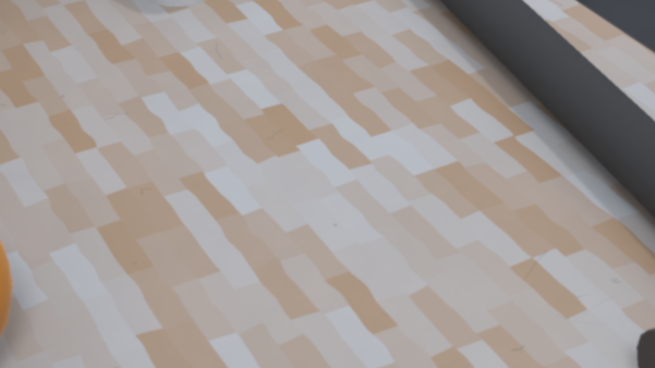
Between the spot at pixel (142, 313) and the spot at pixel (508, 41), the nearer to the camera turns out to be the spot at pixel (142, 313).
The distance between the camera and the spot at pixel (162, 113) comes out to 0.580 m.
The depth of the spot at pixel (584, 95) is 0.537 m.
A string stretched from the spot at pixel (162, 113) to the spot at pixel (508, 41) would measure 0.141 m.
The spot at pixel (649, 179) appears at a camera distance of 0.498 m.
